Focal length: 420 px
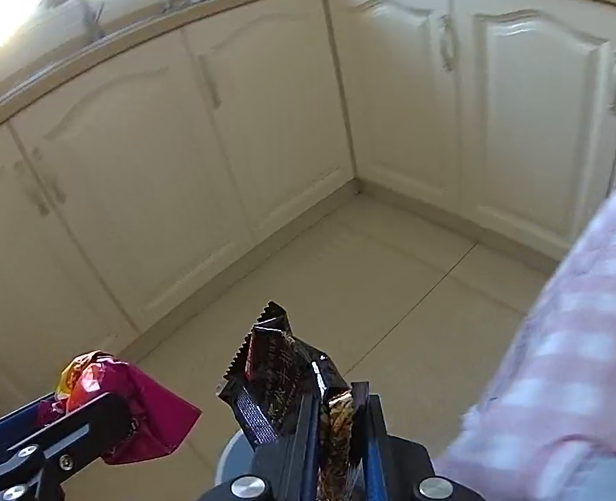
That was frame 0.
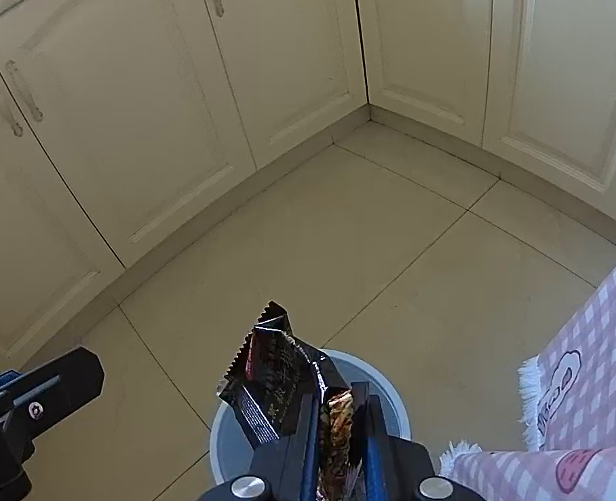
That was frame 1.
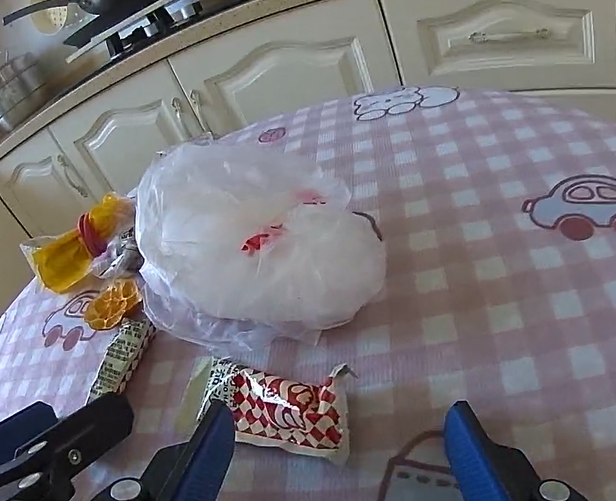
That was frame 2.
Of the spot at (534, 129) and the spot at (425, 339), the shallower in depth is the spot at (425, 339).
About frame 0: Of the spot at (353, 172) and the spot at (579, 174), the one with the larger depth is the spot at (353, 172).
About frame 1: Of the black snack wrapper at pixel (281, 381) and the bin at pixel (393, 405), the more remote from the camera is the bin.
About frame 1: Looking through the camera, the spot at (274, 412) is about 12.7 centimetres away.
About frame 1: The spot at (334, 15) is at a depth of 98.3 centimetres.
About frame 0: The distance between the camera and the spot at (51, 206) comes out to 77.7 centimetres.
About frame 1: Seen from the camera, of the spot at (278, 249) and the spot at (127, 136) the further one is the spot at (278, 249).
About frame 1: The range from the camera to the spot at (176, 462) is 70.9 centimetres.
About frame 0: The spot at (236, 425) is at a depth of 89.3 centimetres.
